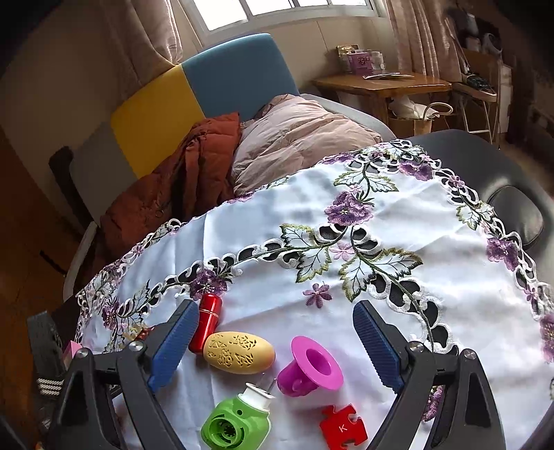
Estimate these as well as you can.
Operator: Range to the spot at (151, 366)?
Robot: ~6.1 cm
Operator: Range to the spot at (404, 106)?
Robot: ~62.3 cm
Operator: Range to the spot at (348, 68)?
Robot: ~79.6 cm
